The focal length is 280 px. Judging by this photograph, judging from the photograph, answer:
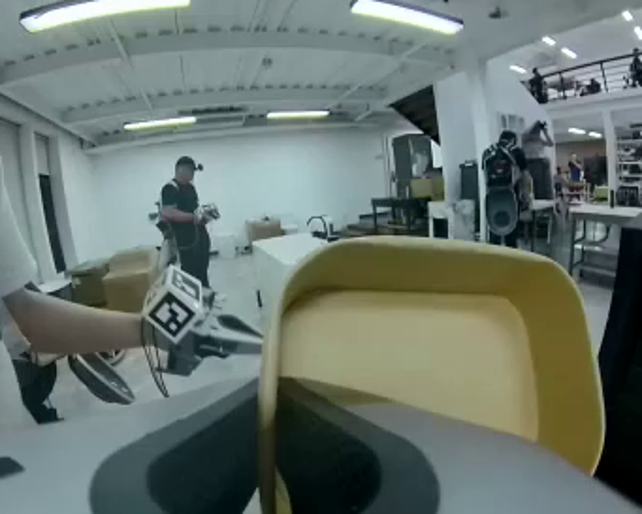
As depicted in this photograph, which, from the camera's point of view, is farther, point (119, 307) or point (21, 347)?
point (119, 307)

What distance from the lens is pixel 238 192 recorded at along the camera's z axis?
182.32 inches

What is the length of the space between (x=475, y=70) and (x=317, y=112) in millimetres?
2601

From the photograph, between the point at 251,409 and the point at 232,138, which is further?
the point at 232,138

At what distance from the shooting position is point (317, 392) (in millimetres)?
99

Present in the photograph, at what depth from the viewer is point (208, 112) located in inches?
165.38

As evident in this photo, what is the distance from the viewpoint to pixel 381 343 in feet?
0.469

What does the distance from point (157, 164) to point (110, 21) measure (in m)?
2.831

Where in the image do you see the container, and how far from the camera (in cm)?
(433,354), 14.9 cm

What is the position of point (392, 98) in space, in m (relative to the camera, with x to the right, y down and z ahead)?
(1.314, -2.721, 4.535)

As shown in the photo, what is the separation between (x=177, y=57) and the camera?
8.579ft

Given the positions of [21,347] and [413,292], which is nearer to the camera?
[413,292]

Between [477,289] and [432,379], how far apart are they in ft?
0.184

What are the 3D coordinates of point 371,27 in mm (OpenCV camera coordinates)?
(693, -2703, 2806)

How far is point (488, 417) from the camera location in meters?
0.148

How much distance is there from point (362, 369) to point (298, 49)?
143.41 inches

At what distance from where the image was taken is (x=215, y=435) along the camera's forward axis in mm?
74

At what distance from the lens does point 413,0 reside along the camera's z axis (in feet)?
6.982
